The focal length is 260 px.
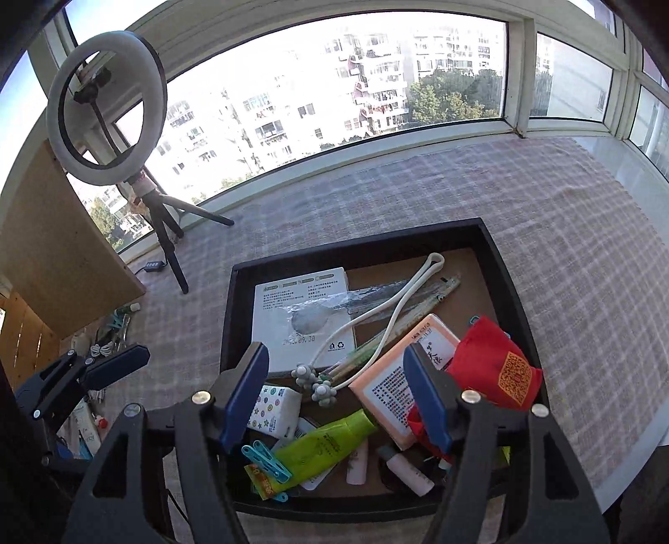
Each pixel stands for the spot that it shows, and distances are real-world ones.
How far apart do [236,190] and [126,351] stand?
0.44 m

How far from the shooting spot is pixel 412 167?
1.458ft

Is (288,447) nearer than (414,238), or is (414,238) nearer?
(288,447)

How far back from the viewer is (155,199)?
32.9cm

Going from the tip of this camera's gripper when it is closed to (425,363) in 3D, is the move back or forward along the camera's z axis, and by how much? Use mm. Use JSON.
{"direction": "back", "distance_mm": 32}

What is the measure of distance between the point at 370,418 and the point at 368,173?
1.357 ft

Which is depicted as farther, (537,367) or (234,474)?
(234,474)

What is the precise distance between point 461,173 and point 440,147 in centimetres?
10.0

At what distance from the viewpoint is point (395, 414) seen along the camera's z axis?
203 millimetres

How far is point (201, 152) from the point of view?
0.42m

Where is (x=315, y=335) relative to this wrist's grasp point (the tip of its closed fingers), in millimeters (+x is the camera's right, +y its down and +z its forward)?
(-22, 24, 142)

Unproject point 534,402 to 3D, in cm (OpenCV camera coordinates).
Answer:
(20.0, 12.3, 17.7)

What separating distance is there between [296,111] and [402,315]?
0.40m

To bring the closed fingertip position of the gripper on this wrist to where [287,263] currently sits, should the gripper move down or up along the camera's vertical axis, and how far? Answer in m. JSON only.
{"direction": "up", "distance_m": 0.057}

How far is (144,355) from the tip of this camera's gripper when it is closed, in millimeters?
134

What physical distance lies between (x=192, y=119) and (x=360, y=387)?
1.655 ft

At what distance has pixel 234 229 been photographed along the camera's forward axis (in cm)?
46.1

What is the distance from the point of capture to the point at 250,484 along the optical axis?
0.734 feet

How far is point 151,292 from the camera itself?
17.07 inches

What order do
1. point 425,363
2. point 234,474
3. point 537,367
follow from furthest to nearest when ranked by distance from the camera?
point 234,474, point 537,367, point 425,363

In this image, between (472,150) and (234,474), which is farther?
(472,150)

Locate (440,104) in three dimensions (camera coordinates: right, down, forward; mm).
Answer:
(229, -379, 431)

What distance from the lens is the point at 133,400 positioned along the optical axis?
1.028ft

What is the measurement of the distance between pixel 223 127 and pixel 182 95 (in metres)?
0.11

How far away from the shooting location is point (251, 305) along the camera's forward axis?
1.146 ft

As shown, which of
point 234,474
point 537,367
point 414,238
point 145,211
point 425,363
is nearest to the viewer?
point 425,363

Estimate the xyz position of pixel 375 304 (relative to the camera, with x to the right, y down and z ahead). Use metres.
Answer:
(0.045, 0.028, 0.281)
